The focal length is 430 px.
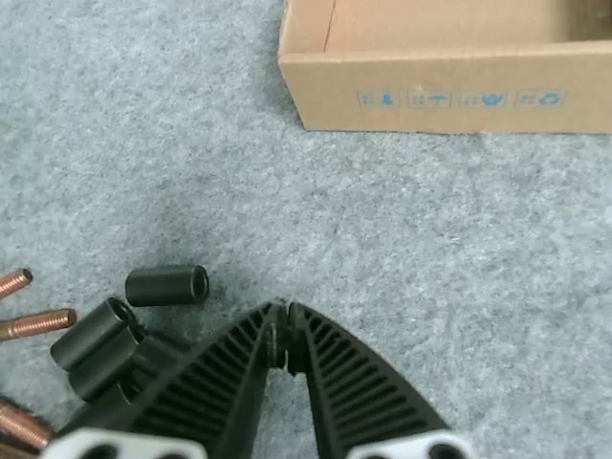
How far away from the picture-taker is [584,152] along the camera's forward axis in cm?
19.2

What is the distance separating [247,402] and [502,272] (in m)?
0.128

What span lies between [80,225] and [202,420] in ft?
0.635

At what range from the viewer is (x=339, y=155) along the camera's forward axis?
0.220 metres

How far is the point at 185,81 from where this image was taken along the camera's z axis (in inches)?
10.42

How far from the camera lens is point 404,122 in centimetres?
20.8

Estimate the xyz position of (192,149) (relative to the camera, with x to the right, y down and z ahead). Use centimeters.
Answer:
(-6.9, -4.5, 24.2)

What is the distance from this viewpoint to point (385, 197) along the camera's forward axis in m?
0.204

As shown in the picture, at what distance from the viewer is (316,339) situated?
113mm

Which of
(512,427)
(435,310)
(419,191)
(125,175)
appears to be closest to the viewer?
(512,427)

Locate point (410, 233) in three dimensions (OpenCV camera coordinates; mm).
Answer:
(42, 2, 195)

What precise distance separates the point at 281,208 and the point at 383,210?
0.051 metres

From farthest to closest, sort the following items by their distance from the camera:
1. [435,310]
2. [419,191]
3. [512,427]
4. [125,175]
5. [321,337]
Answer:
[125,175]
[419,191]
[435,310]
[512,427]
[321,337]

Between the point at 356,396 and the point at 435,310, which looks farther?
the point at 435,310

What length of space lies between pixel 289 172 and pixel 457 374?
0.401 ft

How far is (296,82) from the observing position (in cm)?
19.4

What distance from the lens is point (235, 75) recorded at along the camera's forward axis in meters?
0.258

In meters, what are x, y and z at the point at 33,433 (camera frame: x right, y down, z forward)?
(-0.124, 0.089, 0.188)

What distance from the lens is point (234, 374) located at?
0.097m

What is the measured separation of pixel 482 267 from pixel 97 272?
187 mm

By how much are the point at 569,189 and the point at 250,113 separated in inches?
6.48

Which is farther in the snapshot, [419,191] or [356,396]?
[419,191]

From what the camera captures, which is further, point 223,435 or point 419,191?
point 419,191
